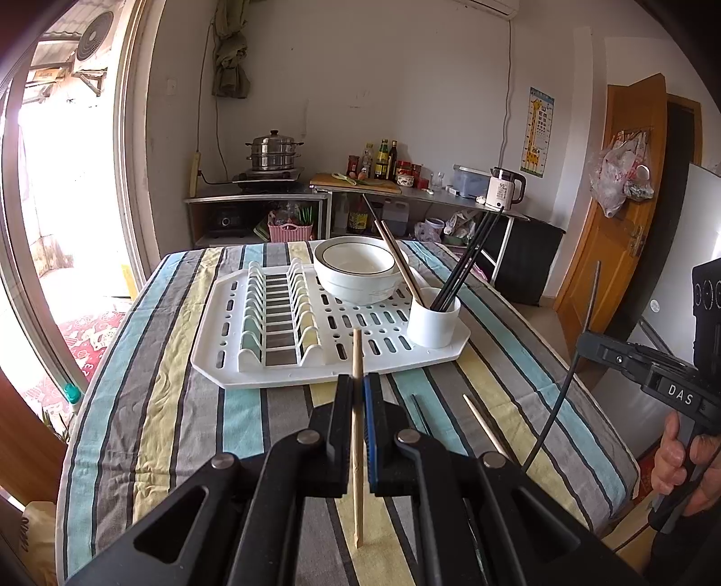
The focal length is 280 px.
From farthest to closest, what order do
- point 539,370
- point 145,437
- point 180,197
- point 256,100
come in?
1. point 256,100
2. point 180,197
3. point 539,370
4. point 145,437

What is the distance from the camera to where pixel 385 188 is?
1.225 metres

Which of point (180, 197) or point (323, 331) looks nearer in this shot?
point (323, 331)

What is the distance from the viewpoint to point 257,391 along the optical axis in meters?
0.300

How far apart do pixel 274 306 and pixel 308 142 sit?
143.6cm

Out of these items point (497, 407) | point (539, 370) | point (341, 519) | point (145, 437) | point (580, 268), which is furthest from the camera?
point (580, 268)

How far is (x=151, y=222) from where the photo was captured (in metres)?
0.908

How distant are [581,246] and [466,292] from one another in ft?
6.154

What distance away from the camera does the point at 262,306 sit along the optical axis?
41.9 centimetres

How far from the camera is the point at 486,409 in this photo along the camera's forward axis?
0.304m

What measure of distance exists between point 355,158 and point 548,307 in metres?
1.906

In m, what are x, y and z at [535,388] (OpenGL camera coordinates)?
(0.263, -0.115, -0.334)

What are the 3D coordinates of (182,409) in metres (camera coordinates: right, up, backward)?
(-0.199, -0.115, -0.258)

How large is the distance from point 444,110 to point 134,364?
1.894 meters

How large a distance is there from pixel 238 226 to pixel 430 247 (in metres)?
1.088

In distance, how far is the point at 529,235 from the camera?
64.17 inches

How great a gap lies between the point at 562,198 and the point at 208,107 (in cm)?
246.1

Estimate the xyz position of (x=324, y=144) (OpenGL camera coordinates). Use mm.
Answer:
(-190, 1002, -1456)

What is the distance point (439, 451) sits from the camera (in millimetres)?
70

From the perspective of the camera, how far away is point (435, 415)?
0.294m

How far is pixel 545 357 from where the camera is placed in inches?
15.43

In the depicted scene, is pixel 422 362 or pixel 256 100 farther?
pixel 256 100

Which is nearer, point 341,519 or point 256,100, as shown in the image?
point 341,519
